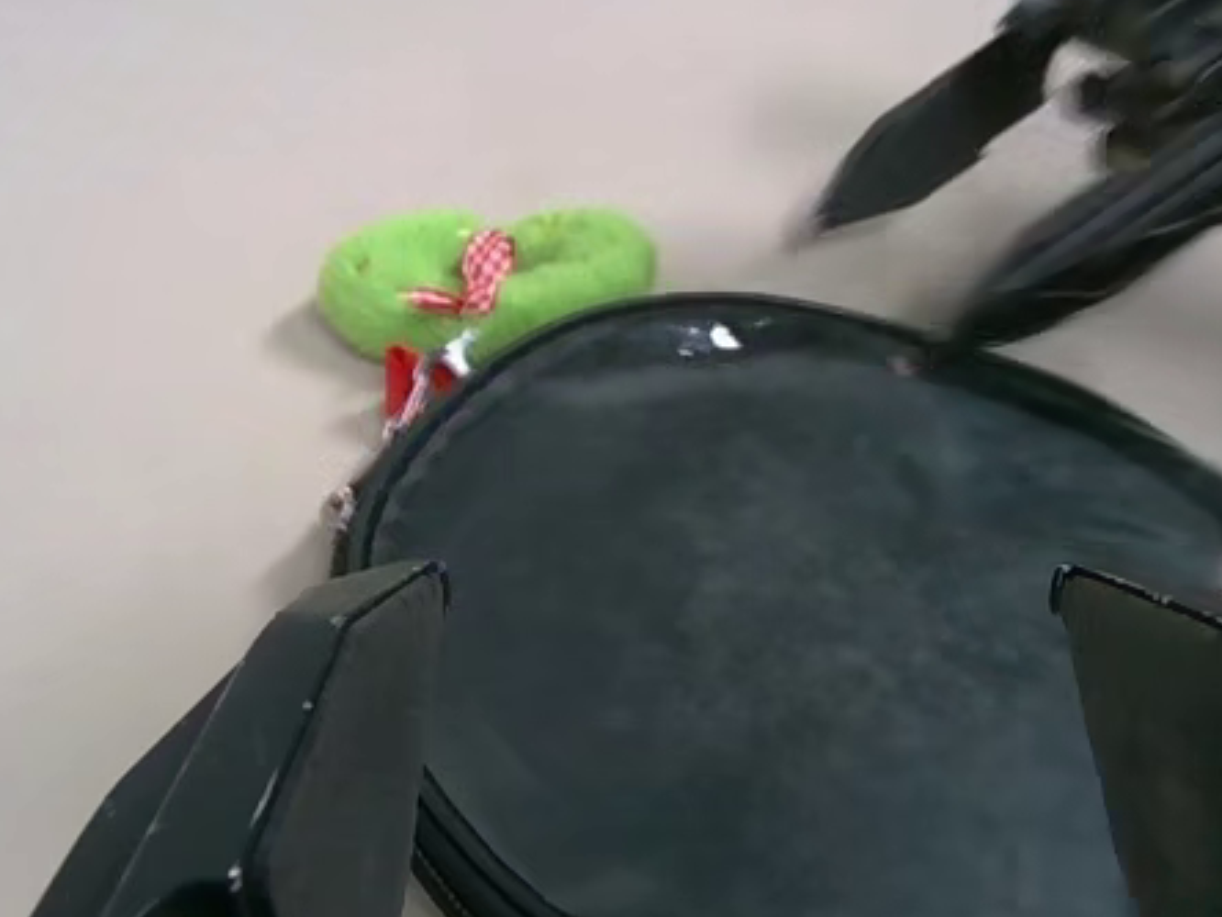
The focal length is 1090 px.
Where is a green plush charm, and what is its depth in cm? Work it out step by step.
Position in the image: (425, 282)
Endpoints: (320, 287), (650, 287)
Size in pixels = 650 - 320 = 330 px
True size ≈ 8.2 cm
Depth = focal length · true size / size in pixels = 1090 · 8.2 / 330 = 27.1 cm
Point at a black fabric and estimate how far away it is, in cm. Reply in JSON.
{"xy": [760, 722], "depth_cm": 19.0}
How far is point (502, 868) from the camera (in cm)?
16.1
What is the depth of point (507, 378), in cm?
24.1
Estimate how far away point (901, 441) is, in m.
0.239
